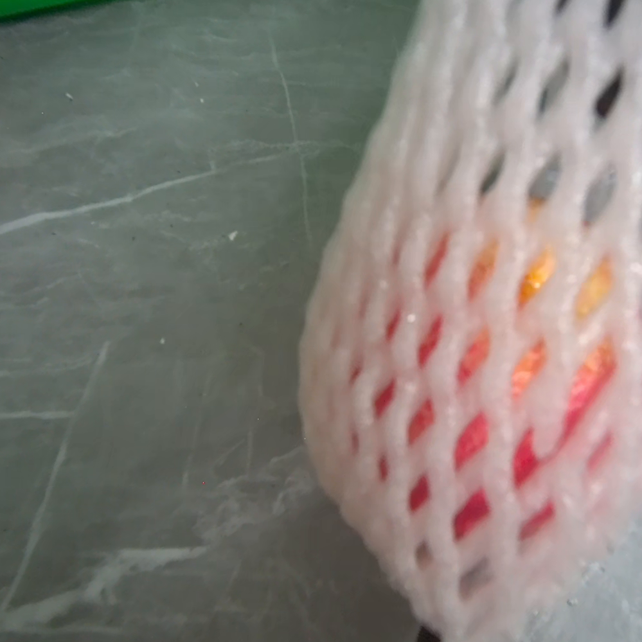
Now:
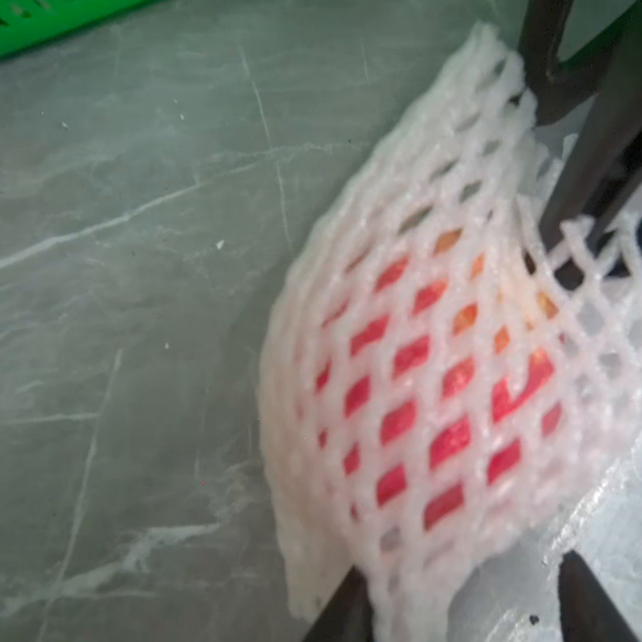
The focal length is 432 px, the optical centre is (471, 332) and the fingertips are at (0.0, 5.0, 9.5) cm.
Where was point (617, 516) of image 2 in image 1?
out of view
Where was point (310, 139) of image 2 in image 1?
[338, 136]
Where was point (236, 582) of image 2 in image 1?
[221, 617]
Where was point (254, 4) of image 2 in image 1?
out of view
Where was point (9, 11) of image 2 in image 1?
out of view
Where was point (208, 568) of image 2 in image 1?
[189, 600]
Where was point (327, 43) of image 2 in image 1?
[362, 44]
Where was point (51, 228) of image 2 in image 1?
[40, 203]
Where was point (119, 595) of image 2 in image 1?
[75, 631]
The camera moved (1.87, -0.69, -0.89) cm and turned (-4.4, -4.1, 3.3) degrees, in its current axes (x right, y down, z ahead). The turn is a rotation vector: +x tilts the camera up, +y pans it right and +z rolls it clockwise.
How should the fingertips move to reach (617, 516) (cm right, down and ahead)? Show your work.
Match in image 1: out of view, so can't triangulate
Depth by eye ~ 14.2 cm
Right of the camera ~ 4.8 cm
Down from the camera ~ 5.7 cm
Offset = (right, down, depth) - fingertips = (4.8, 5.7, 14.2) - (0.0, 5.0, 9.5) = (4.8, 0.7, 4.7) cm
Between the fingers? no
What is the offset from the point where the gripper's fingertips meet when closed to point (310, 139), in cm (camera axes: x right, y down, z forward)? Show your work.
Match in image 1: (338, 136)
Lens distortion: small
Corrected for the turn = (338, 136) rotated by (4.4, 4.1, -3.3) degrees = (355, 106)
Disparity in x = 355 - 310 = 45 px
Pixels from centre = 355 - 471 = -116 px
Depth = (focal length * move right - pixels from centre * move ahead) / disparity = (432 * 1.87 - (-116) * (-0.89)) / 45 = (807.84 - 103.24) / 45 = 704.6 / 45 = 15.7 cm
Right of the camera ~ -5.8 cm
Down from the camera ~ -6.6 cm
Offset = (right, down, depth) - fingertips = (-5.8, -6.6, 15.7) - (0.0, 5.0, 9.5) = (-5.8, -11.6, 6.2) cm
Between the fingers? no
